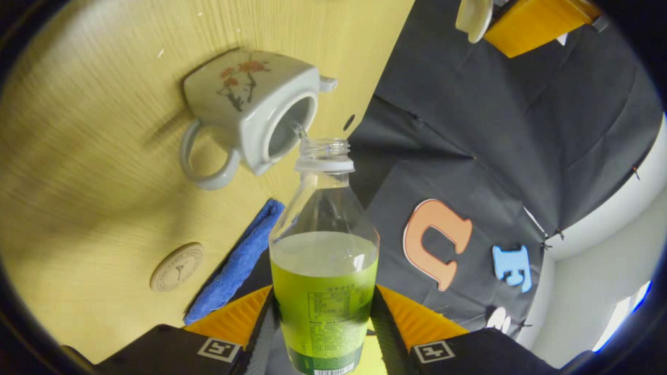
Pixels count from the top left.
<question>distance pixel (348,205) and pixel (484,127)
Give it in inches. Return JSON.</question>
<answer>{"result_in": 39.9}</answer>
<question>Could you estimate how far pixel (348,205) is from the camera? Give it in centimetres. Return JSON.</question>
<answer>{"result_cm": 12.0}</answer>
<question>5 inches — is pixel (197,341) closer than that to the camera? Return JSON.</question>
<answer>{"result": true}</answer>
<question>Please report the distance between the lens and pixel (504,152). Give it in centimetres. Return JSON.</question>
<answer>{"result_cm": 86.9}</answer>
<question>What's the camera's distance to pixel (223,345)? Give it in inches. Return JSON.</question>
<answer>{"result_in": 2.4}</answer>
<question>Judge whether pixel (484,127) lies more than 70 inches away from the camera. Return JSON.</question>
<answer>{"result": false}</answer>
